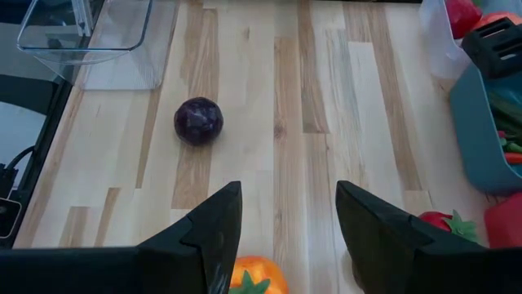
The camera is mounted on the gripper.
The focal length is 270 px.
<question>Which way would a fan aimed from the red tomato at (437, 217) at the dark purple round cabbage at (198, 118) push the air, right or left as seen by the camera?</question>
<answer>left</answer>
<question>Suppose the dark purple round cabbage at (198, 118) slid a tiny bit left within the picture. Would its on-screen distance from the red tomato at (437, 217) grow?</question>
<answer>yes</answer>
